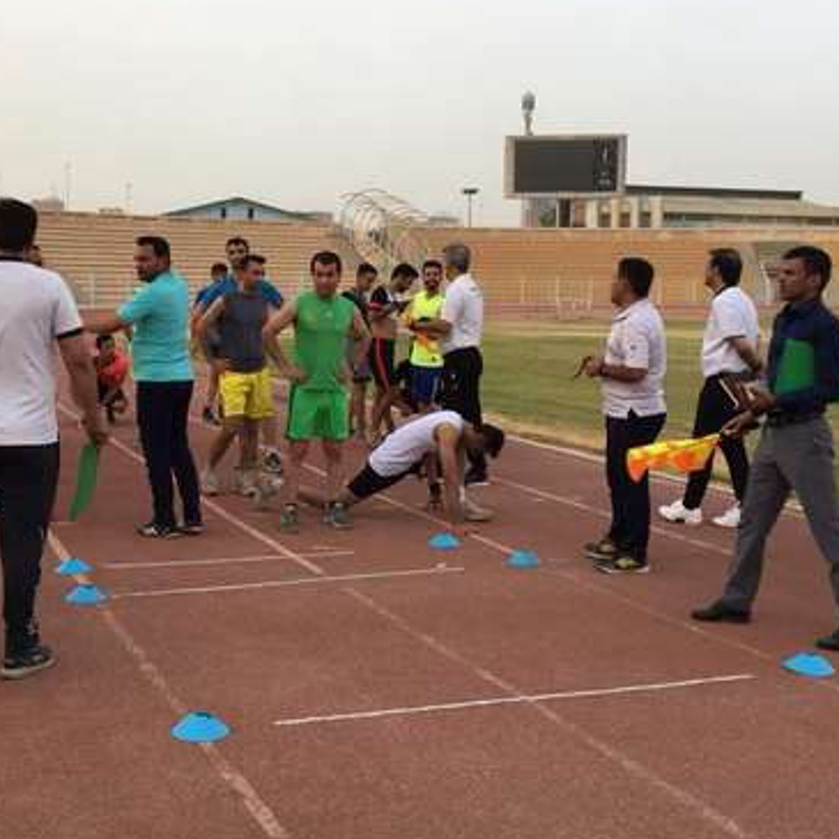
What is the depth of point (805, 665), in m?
5.207
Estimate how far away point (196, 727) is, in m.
4.371
